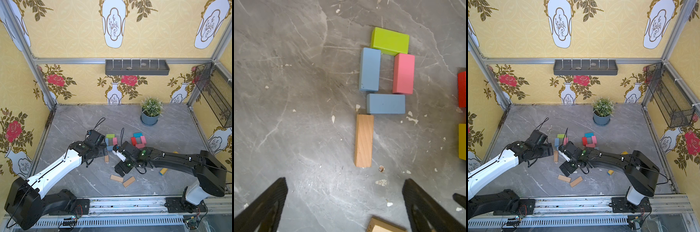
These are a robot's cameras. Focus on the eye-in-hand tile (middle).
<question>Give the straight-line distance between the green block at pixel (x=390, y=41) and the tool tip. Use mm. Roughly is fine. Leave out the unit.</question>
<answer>207</answer>
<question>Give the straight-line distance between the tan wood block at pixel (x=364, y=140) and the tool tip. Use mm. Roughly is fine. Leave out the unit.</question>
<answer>110</answer>
